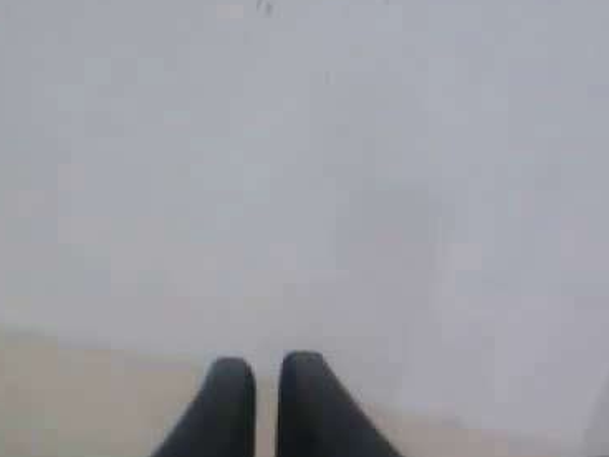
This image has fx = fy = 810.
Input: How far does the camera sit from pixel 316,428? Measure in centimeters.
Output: 9.3 cm.
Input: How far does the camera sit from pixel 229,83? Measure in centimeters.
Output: 61.9 cm.
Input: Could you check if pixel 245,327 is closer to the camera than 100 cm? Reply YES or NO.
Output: YES.
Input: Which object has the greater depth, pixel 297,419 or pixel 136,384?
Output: Pixel 136,384.
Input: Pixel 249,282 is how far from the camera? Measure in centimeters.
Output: 69.0 cm.
